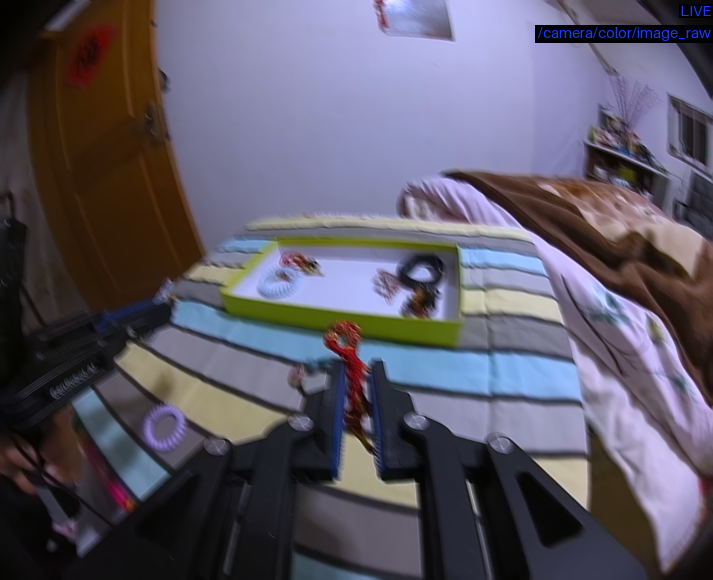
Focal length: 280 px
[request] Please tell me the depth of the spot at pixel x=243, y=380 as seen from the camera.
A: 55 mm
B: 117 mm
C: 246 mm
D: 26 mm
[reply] C
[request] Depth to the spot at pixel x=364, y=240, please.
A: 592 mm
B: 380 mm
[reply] B
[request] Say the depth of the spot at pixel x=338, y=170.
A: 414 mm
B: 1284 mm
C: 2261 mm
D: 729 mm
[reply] B
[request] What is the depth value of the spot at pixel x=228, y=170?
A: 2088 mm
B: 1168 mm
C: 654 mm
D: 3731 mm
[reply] B
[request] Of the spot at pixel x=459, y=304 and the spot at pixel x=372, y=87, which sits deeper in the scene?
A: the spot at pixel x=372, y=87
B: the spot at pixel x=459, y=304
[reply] A
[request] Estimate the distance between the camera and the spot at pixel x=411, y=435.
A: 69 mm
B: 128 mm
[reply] A
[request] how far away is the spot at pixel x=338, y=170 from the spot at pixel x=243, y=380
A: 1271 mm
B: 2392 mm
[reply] A
